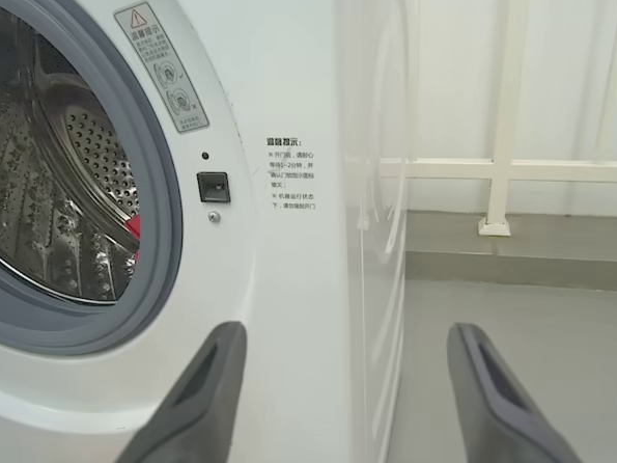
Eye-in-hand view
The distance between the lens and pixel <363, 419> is 43.4 centimetres.
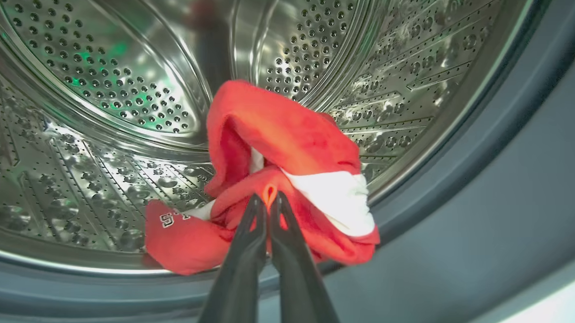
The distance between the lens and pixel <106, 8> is 27.1 centimetres.
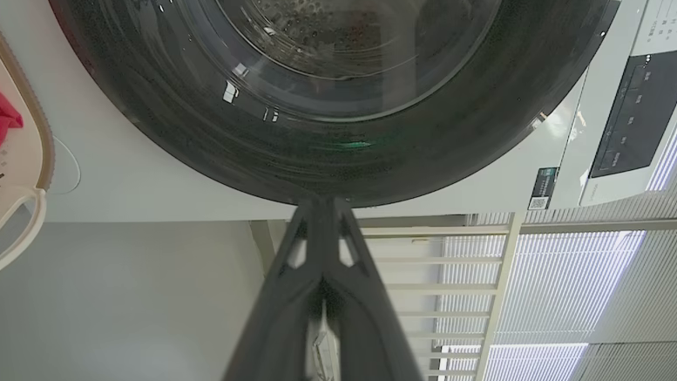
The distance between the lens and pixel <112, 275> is 79.0 centimetres.
